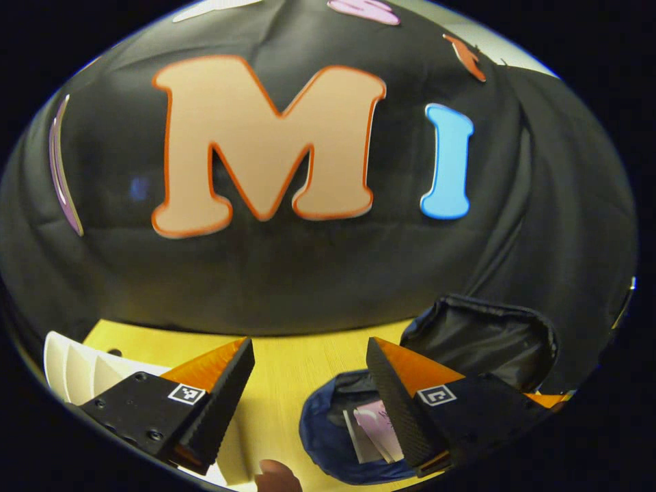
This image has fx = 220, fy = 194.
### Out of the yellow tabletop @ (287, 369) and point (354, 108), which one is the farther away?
yellow tabletop @ (287, 369)

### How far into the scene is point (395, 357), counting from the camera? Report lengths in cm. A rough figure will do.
11

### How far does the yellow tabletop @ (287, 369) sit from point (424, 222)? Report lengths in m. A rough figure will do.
0.47

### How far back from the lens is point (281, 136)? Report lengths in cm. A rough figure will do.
26

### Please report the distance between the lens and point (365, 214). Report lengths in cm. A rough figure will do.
38

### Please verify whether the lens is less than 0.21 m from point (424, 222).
no

